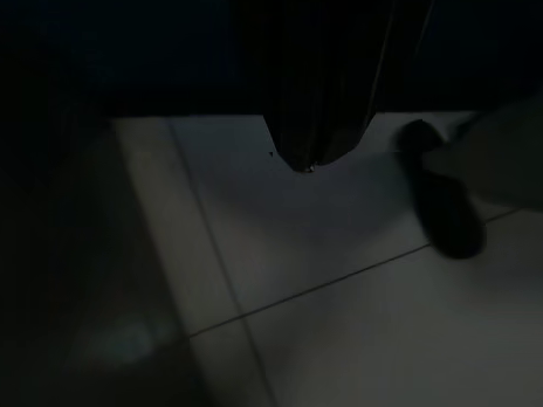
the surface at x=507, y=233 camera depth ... 59 centimetres
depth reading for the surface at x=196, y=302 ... 62 centimetres
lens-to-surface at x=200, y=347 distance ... 61 centimetres
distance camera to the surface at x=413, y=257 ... 60 centimetres
